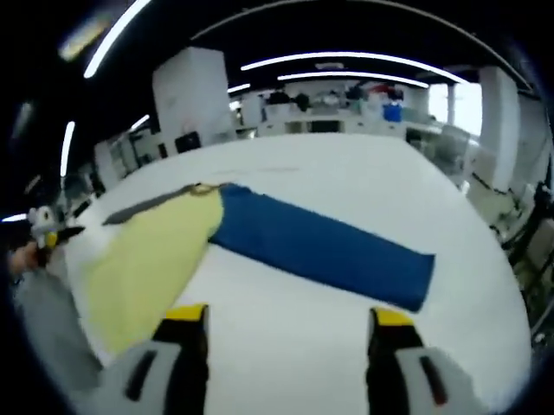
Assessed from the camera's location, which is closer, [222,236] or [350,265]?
[350,265]

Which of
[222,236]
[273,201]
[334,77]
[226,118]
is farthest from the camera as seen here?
[334,77]

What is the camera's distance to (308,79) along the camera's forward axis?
5009 millimetres

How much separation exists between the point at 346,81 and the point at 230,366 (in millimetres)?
7391

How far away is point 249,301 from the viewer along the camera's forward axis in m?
0.181

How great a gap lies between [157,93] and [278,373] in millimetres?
3906

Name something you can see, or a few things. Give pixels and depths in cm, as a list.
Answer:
- blue sleeve (325, 252): 22.6 cm

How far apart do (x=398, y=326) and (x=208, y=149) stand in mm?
1324

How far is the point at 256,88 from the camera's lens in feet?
15.727

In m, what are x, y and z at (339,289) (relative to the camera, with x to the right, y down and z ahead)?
(0.059, 0.071, 0.180)

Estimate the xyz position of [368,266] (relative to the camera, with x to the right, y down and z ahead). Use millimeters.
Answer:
(98, 52, 195)

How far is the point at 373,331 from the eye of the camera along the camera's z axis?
7.7 centimetres

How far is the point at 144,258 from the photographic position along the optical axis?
25.2cm

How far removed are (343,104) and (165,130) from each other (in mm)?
5363

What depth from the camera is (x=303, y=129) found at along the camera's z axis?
9.374 feet

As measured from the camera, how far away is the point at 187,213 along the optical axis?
36.0cm

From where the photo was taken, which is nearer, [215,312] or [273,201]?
[215,312]

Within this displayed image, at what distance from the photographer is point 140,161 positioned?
13.730ft
